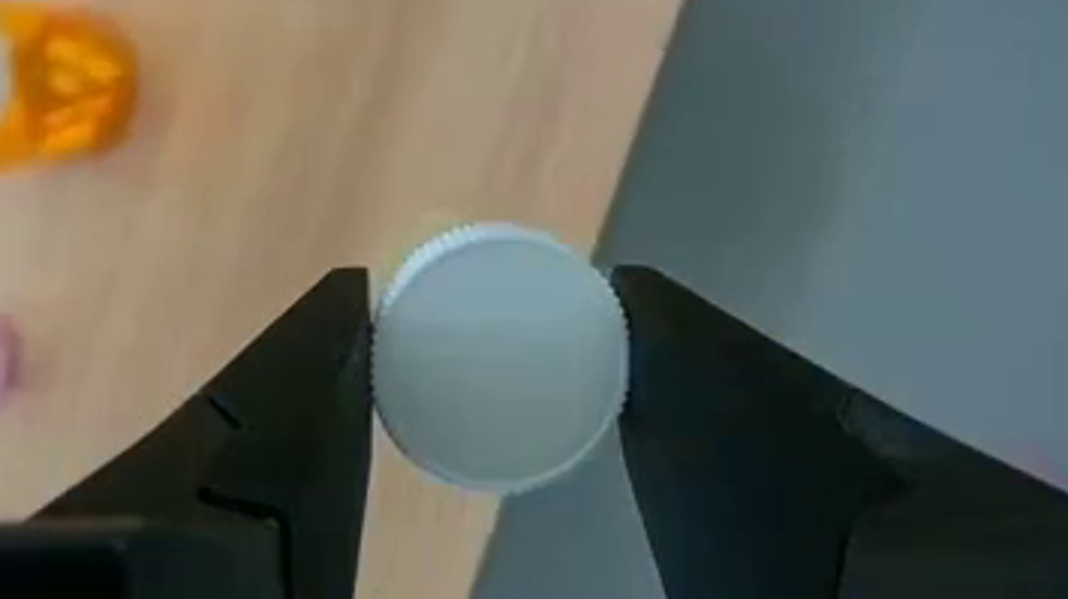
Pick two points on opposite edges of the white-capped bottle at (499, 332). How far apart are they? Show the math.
True span ≈ 2.7 cm
Opposite edges: (499, 224), (499, 495)
Span in pixels = 495 - 224 = 271 px
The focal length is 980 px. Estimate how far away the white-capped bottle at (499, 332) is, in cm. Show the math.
Depth = focal length × true span / span in pixels = 980 × 2.7 / 271 = 9.8 cm
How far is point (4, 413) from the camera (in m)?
0.268
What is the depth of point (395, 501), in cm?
24.6
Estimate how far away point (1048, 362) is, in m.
0.257
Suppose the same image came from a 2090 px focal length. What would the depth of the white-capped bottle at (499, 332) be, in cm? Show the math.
Depth = focal length × true span / span in pixels = 2090 × 2.7 / 271 = 20.8 cm
